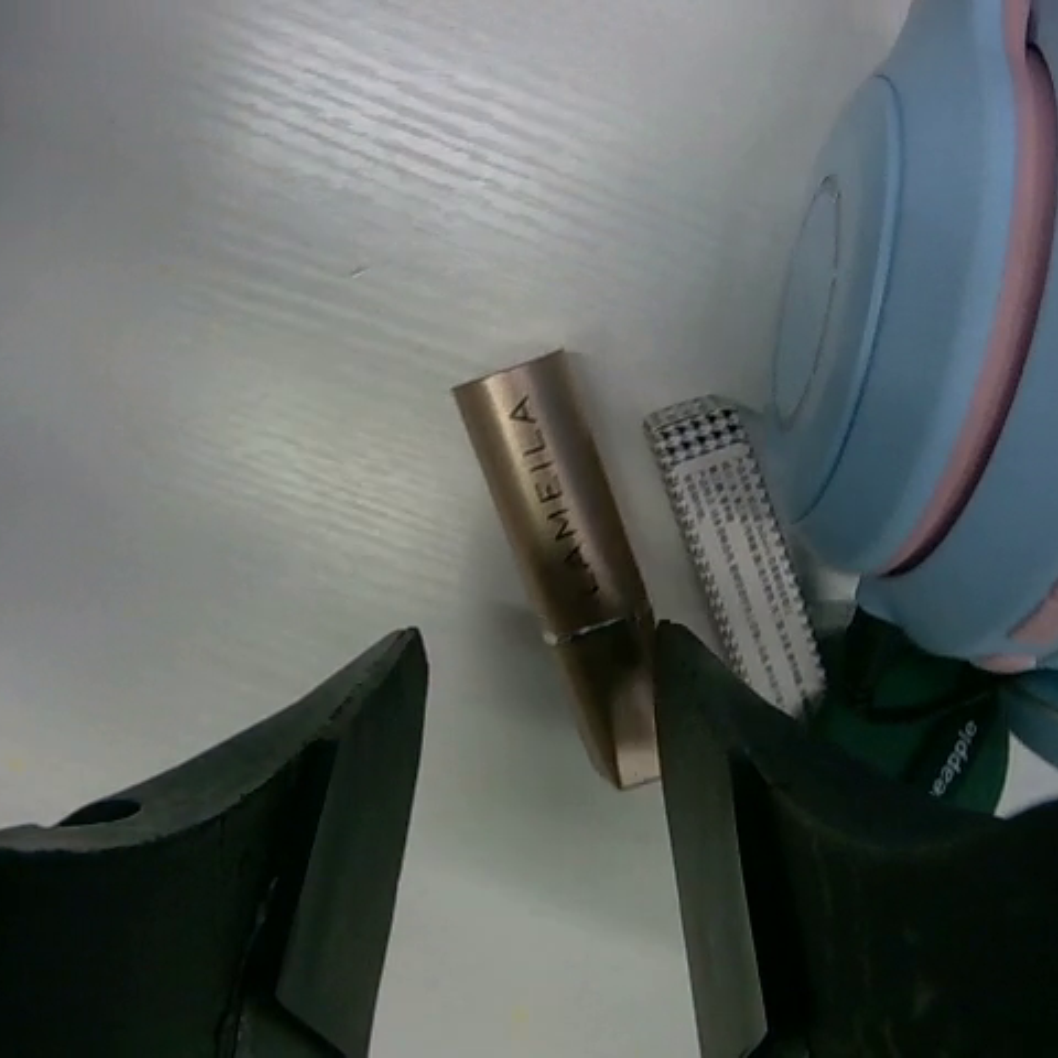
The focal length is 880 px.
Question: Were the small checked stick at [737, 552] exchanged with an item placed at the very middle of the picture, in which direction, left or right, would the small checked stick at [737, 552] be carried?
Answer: Left

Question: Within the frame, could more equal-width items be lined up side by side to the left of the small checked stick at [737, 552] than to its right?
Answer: Yes

